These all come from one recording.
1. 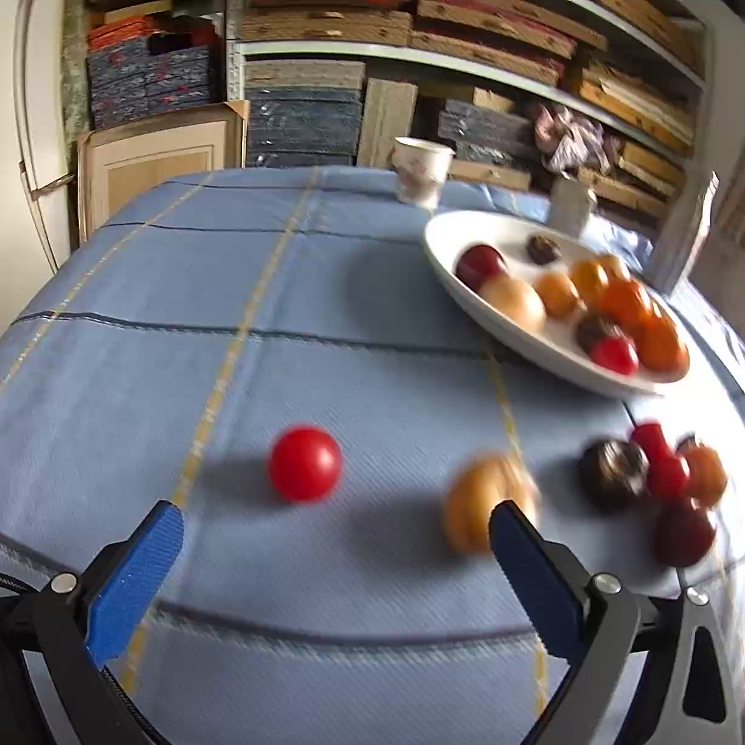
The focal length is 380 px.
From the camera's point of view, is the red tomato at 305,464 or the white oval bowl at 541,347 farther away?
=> white oval bowl
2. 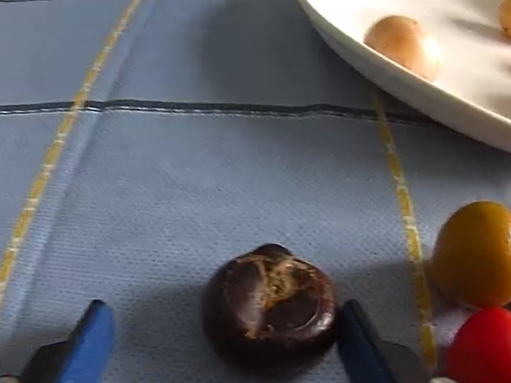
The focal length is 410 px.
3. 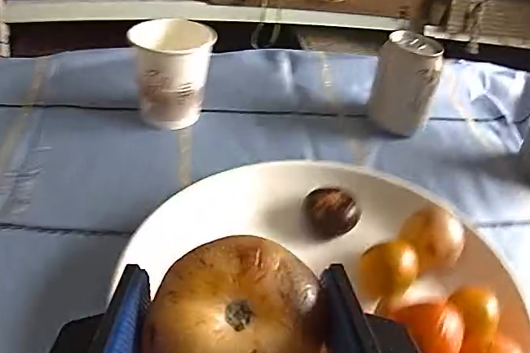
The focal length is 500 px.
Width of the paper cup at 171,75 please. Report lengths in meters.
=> 0.063
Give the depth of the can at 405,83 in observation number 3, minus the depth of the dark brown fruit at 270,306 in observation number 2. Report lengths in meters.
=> 0.338
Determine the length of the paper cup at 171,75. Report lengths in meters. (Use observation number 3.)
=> 0.100
